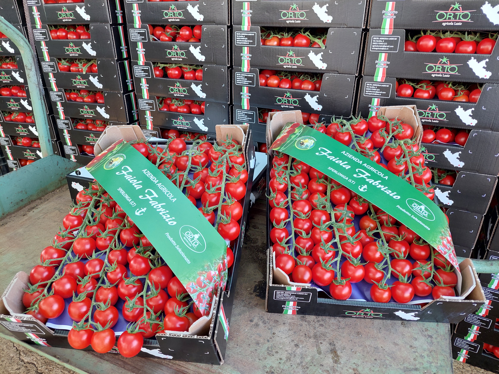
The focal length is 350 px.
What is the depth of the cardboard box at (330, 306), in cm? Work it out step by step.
Endpoints: (266, 297), (484, 297)
Real size ~ 40.9 cm
Size in pixels = 484 - 266 = 218 px
Distance from the camera = focal length * real size / size in pixels = 350 * 40.9 / 218 = 65.7 cm
